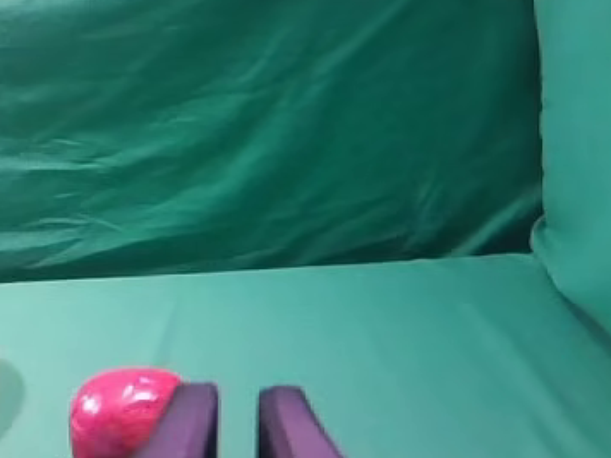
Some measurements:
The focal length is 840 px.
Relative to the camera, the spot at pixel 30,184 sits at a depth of 77 centimetres.
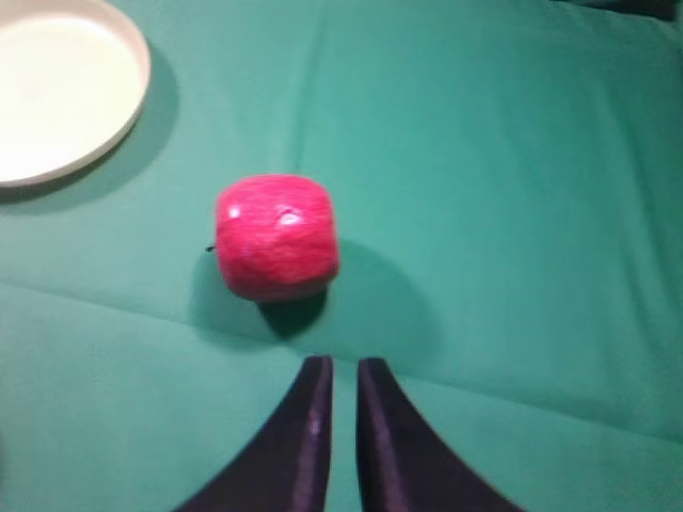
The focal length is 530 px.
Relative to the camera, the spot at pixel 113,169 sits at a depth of 38 centimetres.
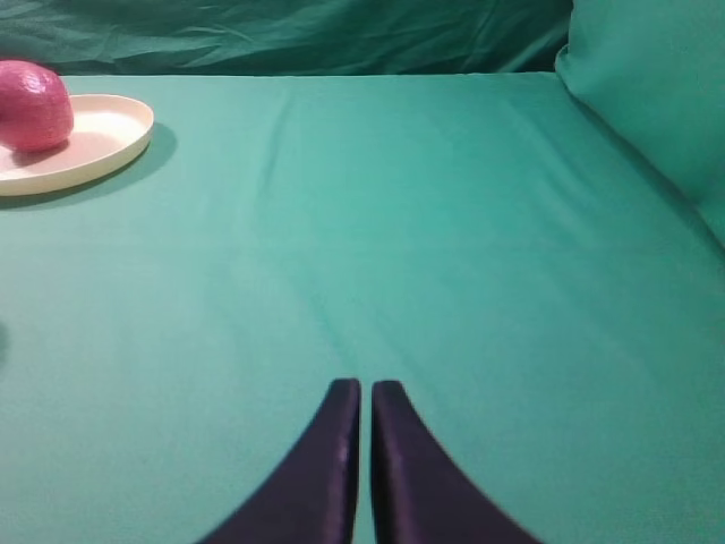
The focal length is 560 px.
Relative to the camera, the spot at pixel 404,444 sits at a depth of 9 centimetres.
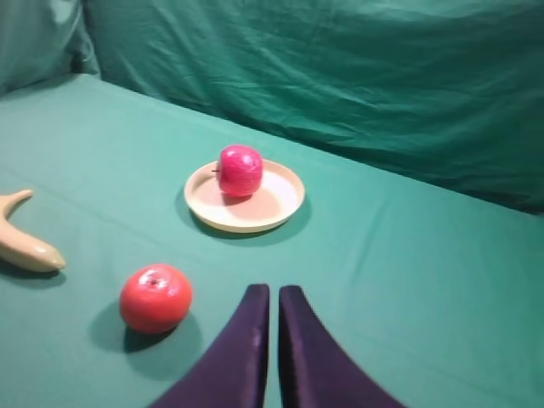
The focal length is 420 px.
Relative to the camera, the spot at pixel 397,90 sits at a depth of 72 centimetres.
